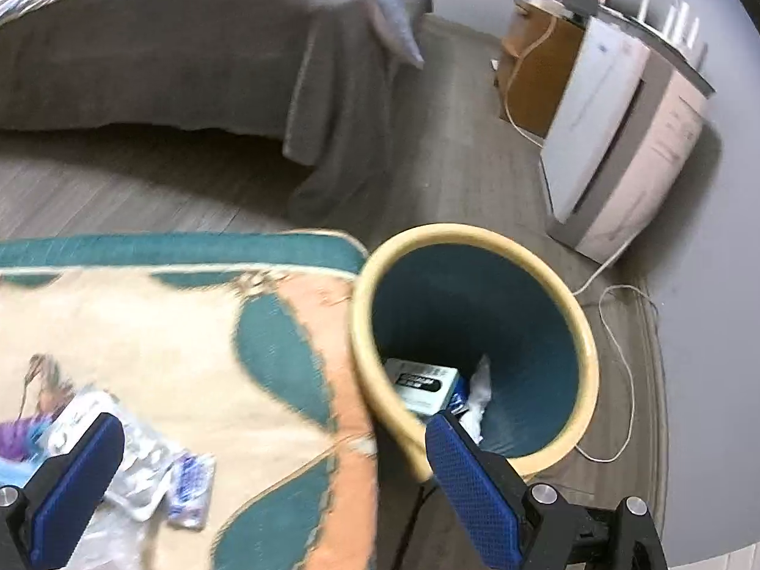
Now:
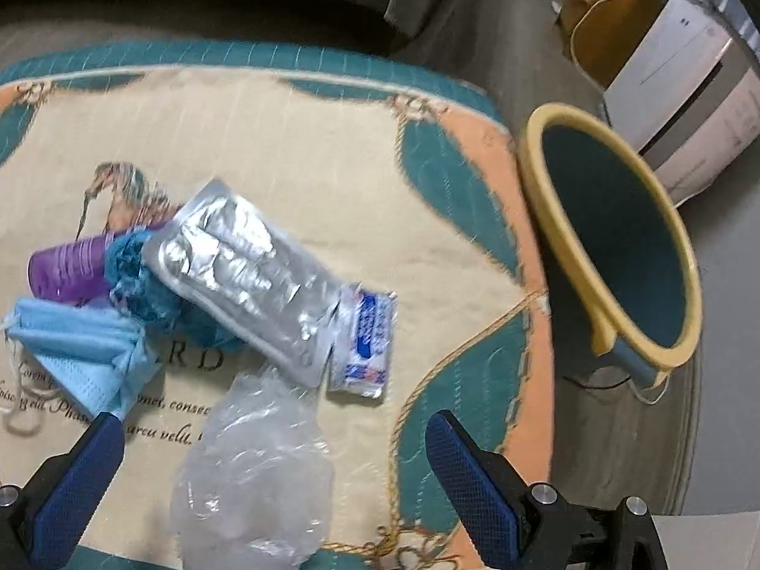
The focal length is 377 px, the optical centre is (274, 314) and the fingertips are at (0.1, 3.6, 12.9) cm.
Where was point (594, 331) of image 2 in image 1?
[411, 464]
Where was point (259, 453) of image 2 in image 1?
[95, 556]
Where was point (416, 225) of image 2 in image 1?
[239, 395]
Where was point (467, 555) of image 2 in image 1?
out of view
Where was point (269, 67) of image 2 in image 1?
[144, 263]
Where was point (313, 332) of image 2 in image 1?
[146, 486]
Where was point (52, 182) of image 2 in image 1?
[4, 365]
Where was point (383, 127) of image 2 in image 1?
[225, 308]
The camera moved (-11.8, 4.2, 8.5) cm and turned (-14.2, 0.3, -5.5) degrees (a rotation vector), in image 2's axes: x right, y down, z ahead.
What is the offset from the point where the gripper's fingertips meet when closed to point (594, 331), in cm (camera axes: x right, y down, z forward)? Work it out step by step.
Same point in image 1: (411, 464)
Lens distortion: too large to triangulate
Depth by eye ≈ 17.9 cm
Right of the camera ≈ 20.9 cm
Down from the camera ≈ 1.1 cm
Offset = (right, down, depth) − fingertips = (20.9, 1.1, 17.9) − (0.1, 3.6, 12.9) = (20.8, -2.5, 5.0) cm
Would closing now pinch that exact spot? no
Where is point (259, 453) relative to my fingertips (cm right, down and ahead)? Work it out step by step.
Same point in image 1: (95, 556)
Lens distortion: too large to triangulate
Depth by eye ≈ 13.0 cm
Right of the camera ≈ -0.5 cm
Down from the camera ≈ 5.0 cm
Offset = (right, down, depth) − fingertips = (-0.5, 5.0, 13.0) − (0.1, 3.6, 12.9) = (-0.6, 1.4, 0.1) cm
Would closing now pinch that exact spot? maybe
